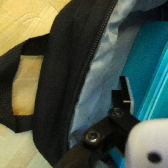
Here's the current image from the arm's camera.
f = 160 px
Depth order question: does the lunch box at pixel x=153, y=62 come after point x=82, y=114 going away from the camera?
Yes.
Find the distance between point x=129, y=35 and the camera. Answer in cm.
23.0 centimeters.
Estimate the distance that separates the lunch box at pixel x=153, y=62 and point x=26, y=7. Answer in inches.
6.2 inches.
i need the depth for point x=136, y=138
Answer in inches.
3.1 inches.
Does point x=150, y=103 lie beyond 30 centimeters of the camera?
No.
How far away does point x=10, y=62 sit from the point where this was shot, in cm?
17.4 centimeters.
